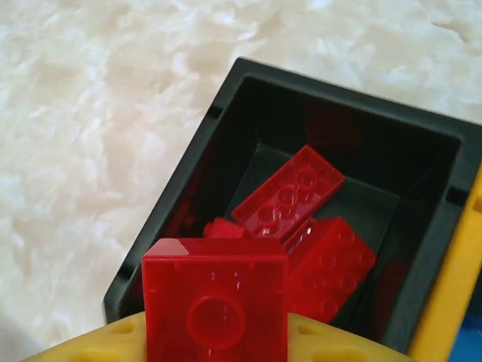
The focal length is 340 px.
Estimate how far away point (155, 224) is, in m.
0.160
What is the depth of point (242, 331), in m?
0.061
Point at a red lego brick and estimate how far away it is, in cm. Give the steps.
Position in the image: (215, 290)
Edges: (146, 322), (287, 322)
Size in the image = 287 - 146 = 141 px
True size ~ 2.6 cm
Distance from the camera = focal length * true size / size in the image = 340 * 2.6 / 141 = 6.3 cm
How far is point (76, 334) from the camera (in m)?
0.236
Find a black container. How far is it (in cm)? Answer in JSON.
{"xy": [408, 160], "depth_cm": 17.1}
